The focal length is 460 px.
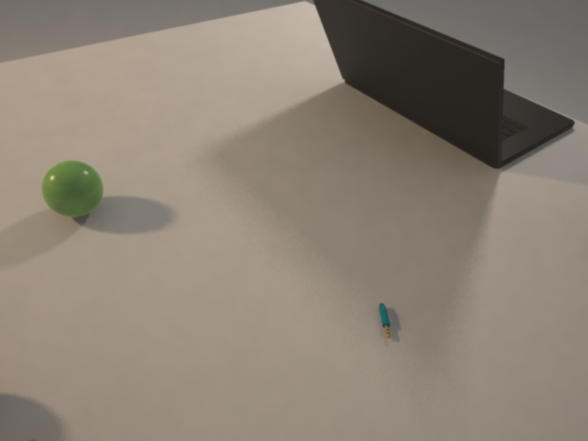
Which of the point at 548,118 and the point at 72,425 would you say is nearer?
the point at 72,425

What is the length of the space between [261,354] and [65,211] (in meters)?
0.279

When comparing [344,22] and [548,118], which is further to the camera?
[548,118]

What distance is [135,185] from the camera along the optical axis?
601 millimetres

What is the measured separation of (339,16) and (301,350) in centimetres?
50.1

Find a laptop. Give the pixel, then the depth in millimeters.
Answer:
(433, 79), 623 millimeters

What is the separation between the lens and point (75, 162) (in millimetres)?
524

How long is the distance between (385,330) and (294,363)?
0.096 metres

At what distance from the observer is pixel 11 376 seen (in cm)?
39.8

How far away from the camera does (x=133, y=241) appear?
0.526 m

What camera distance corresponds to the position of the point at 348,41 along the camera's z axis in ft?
2.388

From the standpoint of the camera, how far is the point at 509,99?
32.36 inches

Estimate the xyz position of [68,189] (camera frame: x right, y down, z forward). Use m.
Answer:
(-0.249, -0.034, 0.506)

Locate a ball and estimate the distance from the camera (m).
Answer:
[72,188], 0.507 m

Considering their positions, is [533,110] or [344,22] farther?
[533,110]

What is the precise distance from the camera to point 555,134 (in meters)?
0.744

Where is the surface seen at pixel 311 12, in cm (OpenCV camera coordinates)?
(4.5, -51.9, 114.6)

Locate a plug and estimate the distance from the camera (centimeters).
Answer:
(385,319), 45.7 centimeters

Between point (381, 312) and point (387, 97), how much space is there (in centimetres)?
43.4

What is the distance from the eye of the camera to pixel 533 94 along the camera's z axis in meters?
2.511
